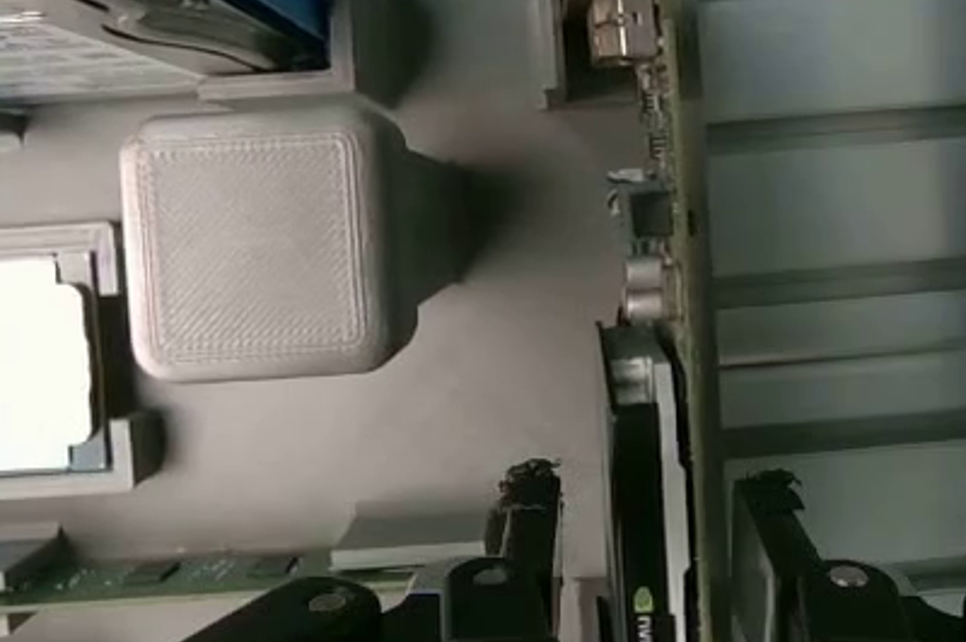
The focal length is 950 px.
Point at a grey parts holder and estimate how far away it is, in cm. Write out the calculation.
Pixel: (291, 232)
Edge pixels: (286, 104), (301, 374)
Apparent span = sqrt((301 - 286)^2 + (374 - 104)^2) = 270 px
True span: about 2.9 cm
Depth = focal length * true span / apparent span = 950 * 2.9 / 270 = 10.2 cm
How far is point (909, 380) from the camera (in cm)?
24.6
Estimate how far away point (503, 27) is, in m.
0.24
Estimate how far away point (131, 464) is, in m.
0.23
